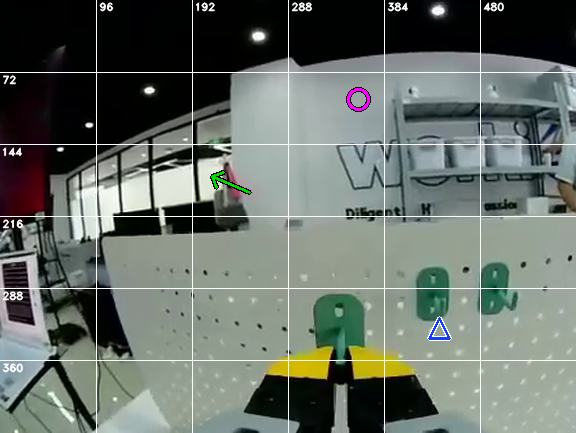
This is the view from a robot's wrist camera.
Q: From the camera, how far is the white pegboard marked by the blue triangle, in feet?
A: 0.6 ft.
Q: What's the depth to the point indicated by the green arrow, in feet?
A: 12.0 ft.
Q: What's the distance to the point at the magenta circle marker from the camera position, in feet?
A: 8.0 ft.
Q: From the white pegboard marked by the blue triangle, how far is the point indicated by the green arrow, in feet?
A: 12.3 ft.
